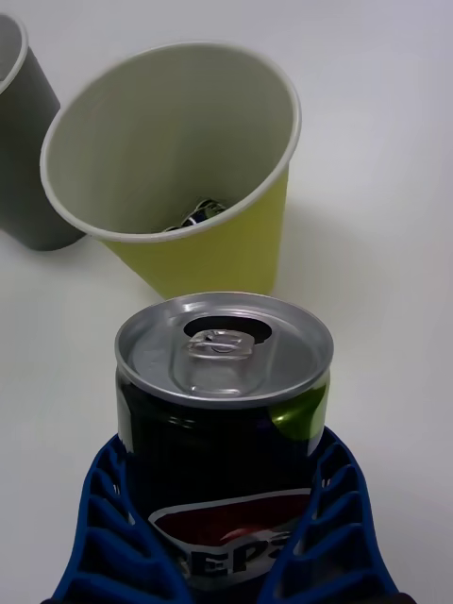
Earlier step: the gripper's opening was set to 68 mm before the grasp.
<question>I'd like the distance from the camera to the green bin near x=178, y=170. Reply in plain English.</question>
<answer>I'd say 43.6 cm.</answer>
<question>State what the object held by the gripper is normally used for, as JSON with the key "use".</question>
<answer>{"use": "holding a drink"}</answer>
<question>Okay, the spot at x=209, y=163 versus the spot at x=104, y=48: which one's closer to the camera? Reply in plain English.</question>
<answer>Going with the spot at x=209, y=163.</answer>
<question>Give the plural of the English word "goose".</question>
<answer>geese</answer>
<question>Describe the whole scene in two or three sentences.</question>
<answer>A blue gripper holds an opened, dark drink can with a silver top above a plain white surface. Beyond it stands a yellow-green, cup-shaped container with something small and dark inside. Part of a similar grey container shows at the left edge.</answer>
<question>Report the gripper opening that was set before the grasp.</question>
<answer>68 mm</answer>
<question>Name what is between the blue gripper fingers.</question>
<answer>a dark drink can</answer>
